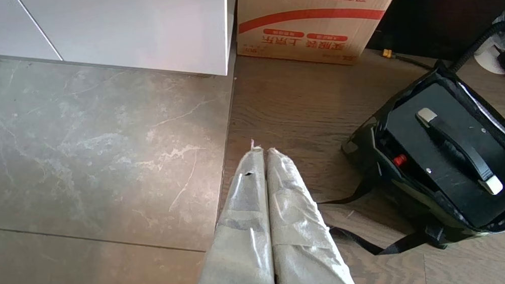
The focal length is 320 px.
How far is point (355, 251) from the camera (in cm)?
67.0
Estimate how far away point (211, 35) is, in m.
0.570
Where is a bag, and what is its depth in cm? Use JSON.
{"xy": [363, 141], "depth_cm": 63.7}
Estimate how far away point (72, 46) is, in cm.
63.4
